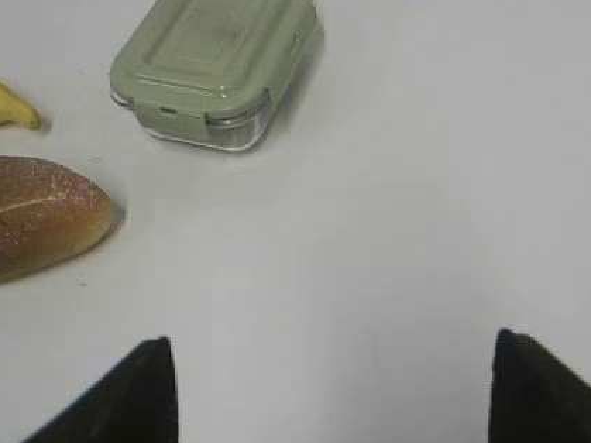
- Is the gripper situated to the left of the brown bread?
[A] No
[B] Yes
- [A] No
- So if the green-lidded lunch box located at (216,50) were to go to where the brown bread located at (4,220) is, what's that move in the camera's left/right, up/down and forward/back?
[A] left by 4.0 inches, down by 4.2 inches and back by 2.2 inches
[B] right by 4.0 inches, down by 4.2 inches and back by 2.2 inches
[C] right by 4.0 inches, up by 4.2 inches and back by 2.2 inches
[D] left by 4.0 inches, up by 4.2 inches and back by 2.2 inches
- [A] left by 4.0 inches, down by 4.2 inches and back by 2.2 inches
